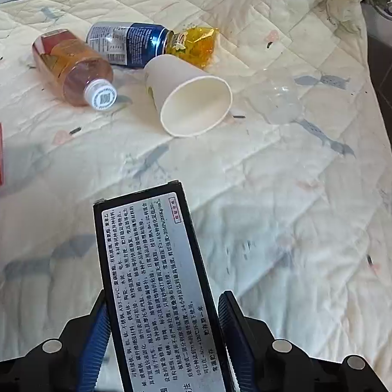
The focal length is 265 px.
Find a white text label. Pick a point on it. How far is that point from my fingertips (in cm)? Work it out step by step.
Where the fingertips would meet: at (166, 303), depth ≈ 12.9 cm
White text label: at (165, 325), depth ≈ 9.9 cm
Ahead = object depth − fingertip depth = 9.9 − 12.9 = -3.0 cm
Right of the fingertips ≈ -0.1 cm
Down from the fingertips ≈ 0.1 cm
Straight-line distance = √(ahead² + right² + down²) = √((-3.0)² + (-0.1)² + 0.1²) = 3.0 cm
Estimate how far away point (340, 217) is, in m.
0.22
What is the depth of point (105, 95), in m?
0.24
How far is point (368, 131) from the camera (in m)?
0.25
